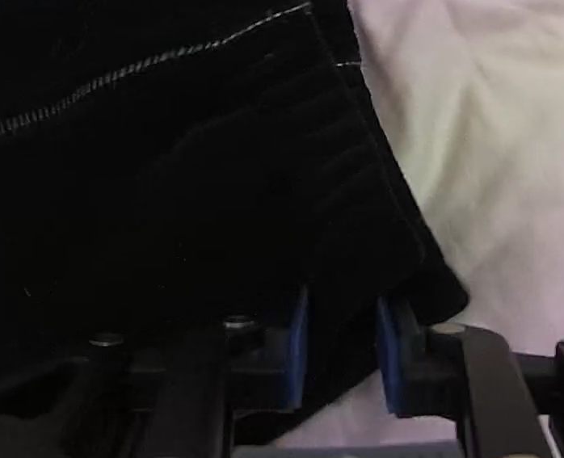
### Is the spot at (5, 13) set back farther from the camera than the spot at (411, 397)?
Yes.

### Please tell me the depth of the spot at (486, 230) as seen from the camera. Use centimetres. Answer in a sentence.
Looking through the camera, the spot at (486, 230) is about 18.0 cm away.

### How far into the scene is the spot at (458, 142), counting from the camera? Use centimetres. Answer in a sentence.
The estimated depth of the spot at (458, 142) from the camera is 18.7 cm.

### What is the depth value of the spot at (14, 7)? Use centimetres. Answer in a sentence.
The camera is separated from the spot at (14, 7) by 18.0 cm.

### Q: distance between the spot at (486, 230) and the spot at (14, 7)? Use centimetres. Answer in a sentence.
Going straight from the spot at (486, 230) to the spot at (14, 7) covers 17.2 cm.

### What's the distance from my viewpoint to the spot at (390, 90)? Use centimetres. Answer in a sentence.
The distance between the camera and the spot at (390, 90) comes out to 19.7 cm.

